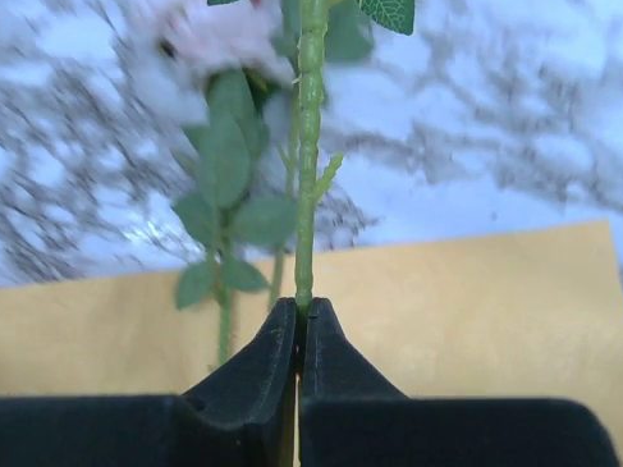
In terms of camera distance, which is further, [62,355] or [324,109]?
[324,109]

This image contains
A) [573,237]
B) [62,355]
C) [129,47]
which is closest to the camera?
[62,355]

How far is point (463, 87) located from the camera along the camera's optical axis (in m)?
0.34

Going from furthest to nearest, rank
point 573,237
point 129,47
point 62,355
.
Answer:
1. point 129,47
2. point 573,237
3. point 62,355

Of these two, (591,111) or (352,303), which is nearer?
(352,303)

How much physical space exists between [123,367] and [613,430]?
0.30 m

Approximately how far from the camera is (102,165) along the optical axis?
343 mm

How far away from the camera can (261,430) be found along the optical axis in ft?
0.19

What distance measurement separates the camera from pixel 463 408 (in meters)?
0.03

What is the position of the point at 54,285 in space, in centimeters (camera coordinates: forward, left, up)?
(30.3, 15.4, -3.1)

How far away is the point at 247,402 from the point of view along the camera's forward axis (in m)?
0.08

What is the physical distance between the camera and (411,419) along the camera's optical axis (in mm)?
33

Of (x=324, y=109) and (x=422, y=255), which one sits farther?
(x=324, y=109)

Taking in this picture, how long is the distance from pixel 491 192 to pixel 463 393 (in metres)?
0.13

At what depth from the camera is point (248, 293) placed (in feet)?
1.03

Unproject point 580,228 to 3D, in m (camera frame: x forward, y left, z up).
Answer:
(0.324, -0.177, 0.003)

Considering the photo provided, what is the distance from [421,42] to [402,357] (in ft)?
0.71

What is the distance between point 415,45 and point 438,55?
0.058ft

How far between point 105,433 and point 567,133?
0.37m

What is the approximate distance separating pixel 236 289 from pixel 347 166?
10.9 cm

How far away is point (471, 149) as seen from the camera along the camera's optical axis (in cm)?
33.7

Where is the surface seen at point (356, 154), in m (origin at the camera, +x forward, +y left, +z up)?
(0.338, -0.030, 0.053)

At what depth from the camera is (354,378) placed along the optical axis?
3.39 inches
